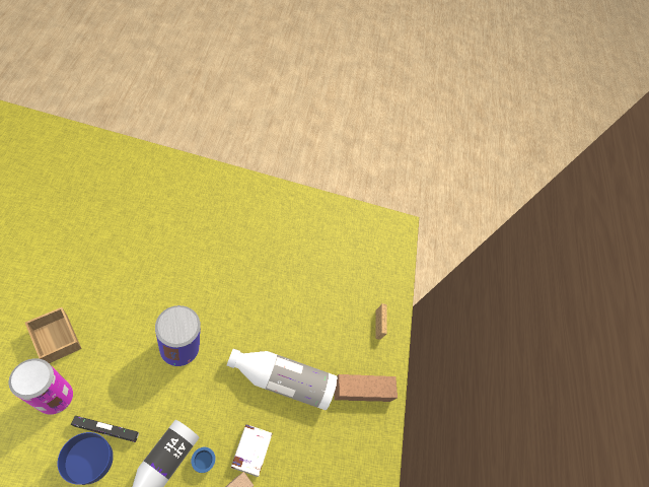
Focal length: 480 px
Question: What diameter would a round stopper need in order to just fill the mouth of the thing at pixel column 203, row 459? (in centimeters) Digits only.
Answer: 2.7

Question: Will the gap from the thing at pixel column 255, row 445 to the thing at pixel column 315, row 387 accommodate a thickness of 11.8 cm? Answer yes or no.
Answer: No

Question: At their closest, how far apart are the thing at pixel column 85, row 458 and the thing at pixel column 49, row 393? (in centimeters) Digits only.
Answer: 5.3

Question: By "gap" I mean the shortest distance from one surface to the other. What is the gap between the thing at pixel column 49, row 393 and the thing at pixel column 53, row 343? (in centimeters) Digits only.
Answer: 2.8

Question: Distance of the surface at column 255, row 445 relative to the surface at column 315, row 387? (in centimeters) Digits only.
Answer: 13.2

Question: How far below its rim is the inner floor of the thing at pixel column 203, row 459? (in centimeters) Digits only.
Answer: 1.8

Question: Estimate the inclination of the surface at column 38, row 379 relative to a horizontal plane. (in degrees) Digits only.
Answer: 0

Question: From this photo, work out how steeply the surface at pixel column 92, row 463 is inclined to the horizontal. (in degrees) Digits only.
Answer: 0

